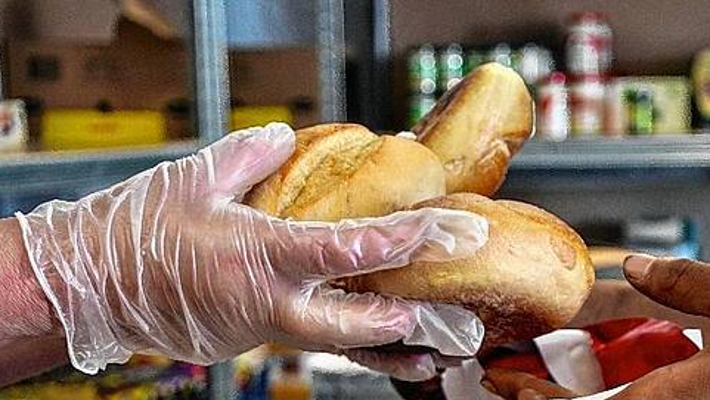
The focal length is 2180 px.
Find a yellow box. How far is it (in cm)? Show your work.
Pixel: (101, 129)
Endpoints: (43, 130), (164, 127)
Apparent size = sqrt((164 - 43)^2 + (130 - 127)^2) = 121 px
True size: about 19.0 cm
Distance = focal length * true size / apparent size = 2180 * 19.0 / 121 = 342.3 cm
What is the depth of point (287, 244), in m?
1.722
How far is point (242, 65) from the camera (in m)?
3.892
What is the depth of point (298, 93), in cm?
396.6
